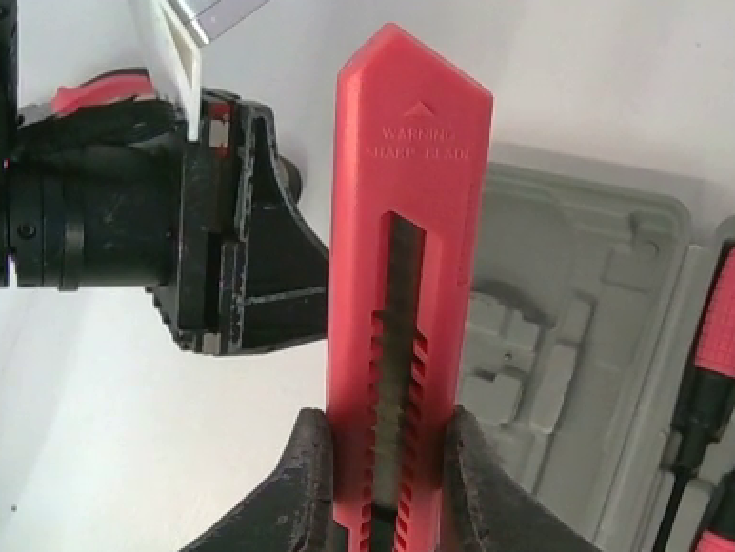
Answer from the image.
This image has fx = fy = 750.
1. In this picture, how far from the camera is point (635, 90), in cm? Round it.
36 centimetres
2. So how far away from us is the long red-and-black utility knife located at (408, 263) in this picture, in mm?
120 millimetres
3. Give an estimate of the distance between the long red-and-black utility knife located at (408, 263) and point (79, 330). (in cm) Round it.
44 centimetres
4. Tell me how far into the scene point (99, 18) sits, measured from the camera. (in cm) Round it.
56 centimetres
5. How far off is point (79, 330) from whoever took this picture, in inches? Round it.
20 inches
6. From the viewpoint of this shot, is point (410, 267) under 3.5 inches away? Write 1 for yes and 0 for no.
0
